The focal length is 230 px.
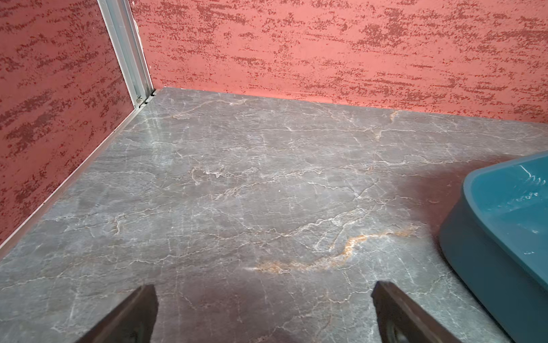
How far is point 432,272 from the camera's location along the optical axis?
211mm

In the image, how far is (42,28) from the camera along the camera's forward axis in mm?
257

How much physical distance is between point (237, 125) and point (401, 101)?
31.1 centimetres

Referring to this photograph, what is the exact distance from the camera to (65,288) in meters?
0.176

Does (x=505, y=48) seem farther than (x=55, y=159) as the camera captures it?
Yes

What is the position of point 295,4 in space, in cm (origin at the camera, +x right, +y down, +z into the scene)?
(3.2, -23.8, 34.3)

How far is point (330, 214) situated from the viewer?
0.247 meters

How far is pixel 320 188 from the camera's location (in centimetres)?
27.3

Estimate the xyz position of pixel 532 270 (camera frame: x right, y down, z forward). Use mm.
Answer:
(158, 56, 146)

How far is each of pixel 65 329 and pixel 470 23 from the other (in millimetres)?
570

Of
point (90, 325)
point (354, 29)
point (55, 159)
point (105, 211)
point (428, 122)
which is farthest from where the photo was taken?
point (428, 122)

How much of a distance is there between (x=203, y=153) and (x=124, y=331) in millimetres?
242

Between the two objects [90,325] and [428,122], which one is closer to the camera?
[90,325]

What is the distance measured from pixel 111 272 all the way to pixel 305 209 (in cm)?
18.6

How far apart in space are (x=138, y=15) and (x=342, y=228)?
0.444m

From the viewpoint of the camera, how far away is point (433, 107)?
43.4cm

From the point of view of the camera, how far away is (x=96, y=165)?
0.268 m

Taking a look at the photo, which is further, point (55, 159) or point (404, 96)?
point (404, 96)

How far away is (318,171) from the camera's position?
11.51 inches

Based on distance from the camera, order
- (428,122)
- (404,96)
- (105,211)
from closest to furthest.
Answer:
(105,211) < (428,122) < (404,96)

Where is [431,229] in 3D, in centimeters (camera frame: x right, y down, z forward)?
(16.3, 5.6, 24.3)

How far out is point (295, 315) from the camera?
17.9 centimetres

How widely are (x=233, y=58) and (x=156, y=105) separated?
0.154 meters
